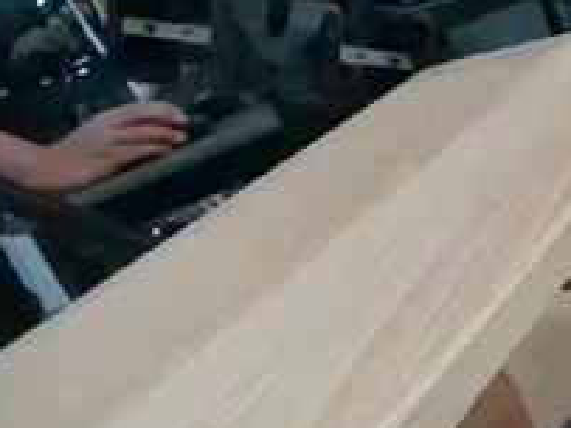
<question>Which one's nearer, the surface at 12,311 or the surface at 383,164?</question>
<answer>The surface at 383,164</answer>
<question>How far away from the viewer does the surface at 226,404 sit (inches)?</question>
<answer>Approximately 8.7 inches</answer>
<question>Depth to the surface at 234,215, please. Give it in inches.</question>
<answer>Approximately 15.5 inches</answer>
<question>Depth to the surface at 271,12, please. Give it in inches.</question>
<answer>Approximately 22.1 inches</answer>
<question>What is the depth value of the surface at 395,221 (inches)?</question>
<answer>Approximately 11.8 inches</answer>
